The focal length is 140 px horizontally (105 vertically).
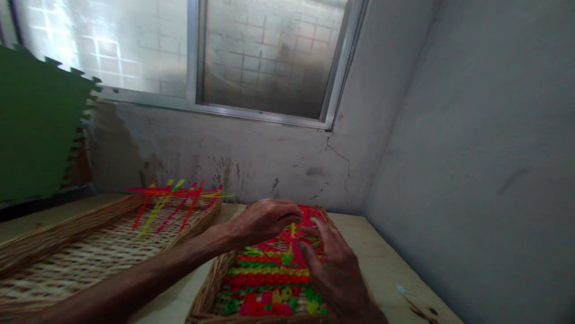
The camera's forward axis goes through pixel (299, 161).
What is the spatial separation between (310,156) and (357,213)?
1.702ft

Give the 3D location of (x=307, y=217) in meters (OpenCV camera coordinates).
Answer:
(0.030, 0.274, 0.516)

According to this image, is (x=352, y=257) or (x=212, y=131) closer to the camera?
(x=352, y=257)

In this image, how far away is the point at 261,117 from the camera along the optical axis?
0.65 m

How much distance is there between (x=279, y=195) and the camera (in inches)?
28.76

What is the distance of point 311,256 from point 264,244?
299mm

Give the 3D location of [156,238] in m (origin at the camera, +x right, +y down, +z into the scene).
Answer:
(-0.428, 0.306, 0.421)

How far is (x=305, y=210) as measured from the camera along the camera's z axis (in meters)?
0.56

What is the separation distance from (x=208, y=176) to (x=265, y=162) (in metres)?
0.28

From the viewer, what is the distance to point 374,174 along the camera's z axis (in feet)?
2.42

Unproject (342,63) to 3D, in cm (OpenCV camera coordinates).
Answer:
(19.8, -58.7, 63.2)

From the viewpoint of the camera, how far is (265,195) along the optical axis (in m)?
0.72

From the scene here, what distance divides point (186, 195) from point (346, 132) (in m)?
0.74

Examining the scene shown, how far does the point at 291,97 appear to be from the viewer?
0.71m

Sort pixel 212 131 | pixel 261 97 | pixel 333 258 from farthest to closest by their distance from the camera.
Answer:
1. pixel 261 97
2. pixel 212 131
3. pixel 333 258

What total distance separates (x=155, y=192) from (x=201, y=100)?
56.5 cm

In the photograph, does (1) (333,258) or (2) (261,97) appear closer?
(1) (333,258)

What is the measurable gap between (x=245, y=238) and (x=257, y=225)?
0.02m

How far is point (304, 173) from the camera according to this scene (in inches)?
27.85

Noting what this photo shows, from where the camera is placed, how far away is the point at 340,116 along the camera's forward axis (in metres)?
0.64

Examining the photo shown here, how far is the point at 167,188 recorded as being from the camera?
554mm

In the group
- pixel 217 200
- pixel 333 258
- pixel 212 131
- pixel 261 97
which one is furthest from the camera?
pixel 261 97

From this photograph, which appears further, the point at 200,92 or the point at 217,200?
the point at 200,92
